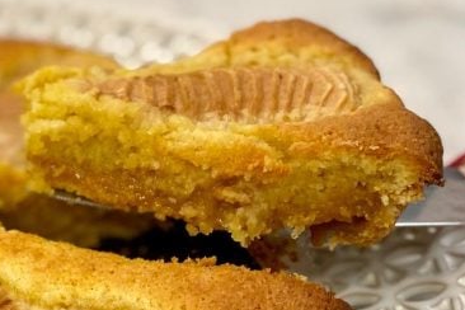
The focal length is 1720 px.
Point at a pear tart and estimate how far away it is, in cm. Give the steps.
Location: (236, 139)
Edge pixels: (27, 123), (438, 150)
Size in pixels = sqrt((438 - 27)^2 + (150 - 123)^2) = 412 px
Physical size ≈ 11.0 cm
Distance from the camera = focal length * physical size / size in pixels = 1720 * 11.0 / 412 = 45.9 cm
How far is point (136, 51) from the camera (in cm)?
59.4
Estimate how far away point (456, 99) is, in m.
0.595
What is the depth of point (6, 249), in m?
0.455
